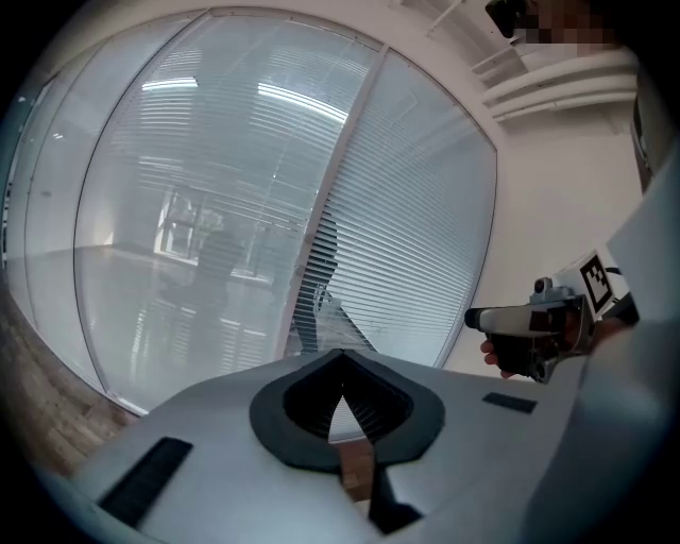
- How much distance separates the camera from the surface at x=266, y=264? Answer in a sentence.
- In this image, the depth of the surface at x=266, y=264 is roughly 19.1 in.
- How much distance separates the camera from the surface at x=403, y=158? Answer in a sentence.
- In this image, the depth of the surface at x=403, y=158 is roughly 23.0 in.
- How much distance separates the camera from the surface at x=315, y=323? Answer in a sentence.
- In this image, the depth of the surface at x=315, y=323 is roughly 23.5 in.
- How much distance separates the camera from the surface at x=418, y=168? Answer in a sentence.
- In this image, the depth of the surface at x=418, y=168 is roughly 24.2 in.
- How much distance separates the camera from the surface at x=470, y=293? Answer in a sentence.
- In this image, the depth of the surface at x=470, y=293 is roughly 35.3 in.
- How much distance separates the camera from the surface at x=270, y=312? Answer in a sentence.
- In this image, the depth of the surface at x=270, y=312 is roughly 20.2 in.
